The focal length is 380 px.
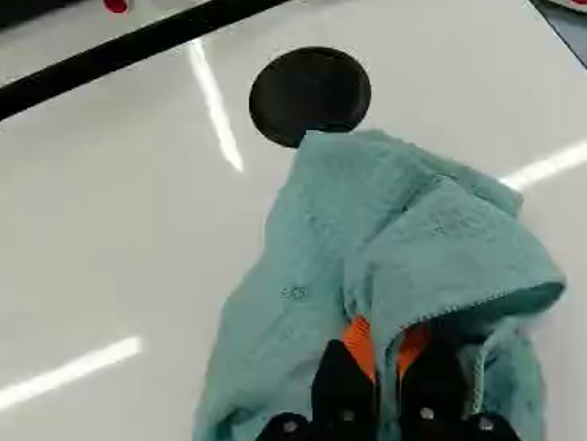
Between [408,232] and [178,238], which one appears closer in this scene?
[408,232]

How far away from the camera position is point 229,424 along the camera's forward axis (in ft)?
0.626

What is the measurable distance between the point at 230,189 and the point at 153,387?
133 millimetres

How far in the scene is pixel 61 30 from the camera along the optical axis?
0.380 meters

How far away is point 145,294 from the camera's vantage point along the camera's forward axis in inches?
10.37

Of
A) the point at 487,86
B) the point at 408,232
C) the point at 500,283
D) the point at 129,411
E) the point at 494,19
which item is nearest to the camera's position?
the point at 500,283

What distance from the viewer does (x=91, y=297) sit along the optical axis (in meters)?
0.272

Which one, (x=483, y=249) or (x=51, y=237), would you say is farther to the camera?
(x=51, y=237)

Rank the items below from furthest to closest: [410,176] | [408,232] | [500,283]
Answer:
1. [410,176]
2. [408,232]
3. [500,283]

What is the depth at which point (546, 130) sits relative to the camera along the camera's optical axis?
23.7cm

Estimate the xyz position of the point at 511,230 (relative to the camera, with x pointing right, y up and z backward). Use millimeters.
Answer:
(86, -3, -137)

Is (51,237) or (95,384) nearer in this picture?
(95,384)

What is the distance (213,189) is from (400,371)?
197mm

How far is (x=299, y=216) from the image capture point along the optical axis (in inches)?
8.39

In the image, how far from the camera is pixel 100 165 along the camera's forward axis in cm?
31.6

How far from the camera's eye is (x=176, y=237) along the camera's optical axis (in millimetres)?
276

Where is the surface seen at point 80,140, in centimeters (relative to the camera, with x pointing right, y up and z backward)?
(-15.2, 5.6, -33.0)

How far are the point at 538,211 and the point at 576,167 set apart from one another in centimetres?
4.4

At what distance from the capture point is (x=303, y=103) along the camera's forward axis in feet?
0.967

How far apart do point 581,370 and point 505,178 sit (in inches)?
5.01

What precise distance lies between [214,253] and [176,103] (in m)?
0.128

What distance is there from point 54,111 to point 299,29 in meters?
0.198

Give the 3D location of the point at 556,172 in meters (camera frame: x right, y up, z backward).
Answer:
(0.172, 0.034, -0.224)
